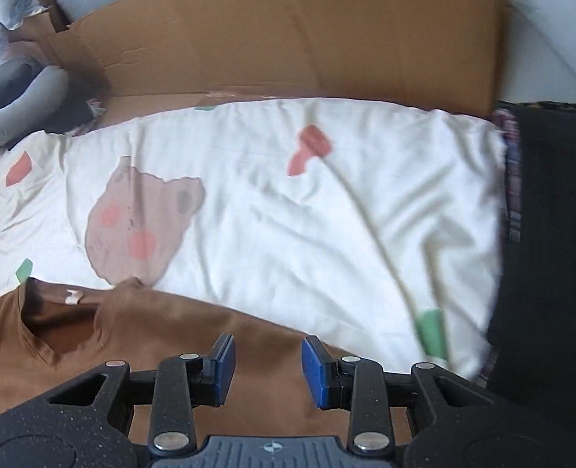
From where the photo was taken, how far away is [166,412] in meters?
0.06

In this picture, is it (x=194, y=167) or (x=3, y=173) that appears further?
(x=3, y=173)

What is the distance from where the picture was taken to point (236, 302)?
0.29m

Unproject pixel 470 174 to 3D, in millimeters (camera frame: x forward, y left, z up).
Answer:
(288, -175, 59)

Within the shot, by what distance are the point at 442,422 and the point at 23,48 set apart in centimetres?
95.5

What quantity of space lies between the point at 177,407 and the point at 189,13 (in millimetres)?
519

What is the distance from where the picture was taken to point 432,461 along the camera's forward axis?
0.148 feet

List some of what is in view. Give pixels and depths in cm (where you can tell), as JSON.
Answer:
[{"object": "grey neck pillow", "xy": [3, 102], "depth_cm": 52.6}, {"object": "white bear-print duvet", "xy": [278, 207], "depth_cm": 33.9}, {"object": "brown t-shirt", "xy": [168, 326]}]

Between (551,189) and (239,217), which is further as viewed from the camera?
(239,217)

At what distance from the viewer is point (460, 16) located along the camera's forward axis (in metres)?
0.25

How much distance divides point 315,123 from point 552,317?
1.058 feet

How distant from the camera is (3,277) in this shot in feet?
1.31

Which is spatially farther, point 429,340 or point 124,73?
point 124,73

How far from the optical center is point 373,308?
0.844 feet

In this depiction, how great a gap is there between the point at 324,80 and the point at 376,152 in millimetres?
151

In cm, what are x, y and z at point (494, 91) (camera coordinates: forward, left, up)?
(31.0, -23.5, 16.6)

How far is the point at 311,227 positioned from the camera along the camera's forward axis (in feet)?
1.04

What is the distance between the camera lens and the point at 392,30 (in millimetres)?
306
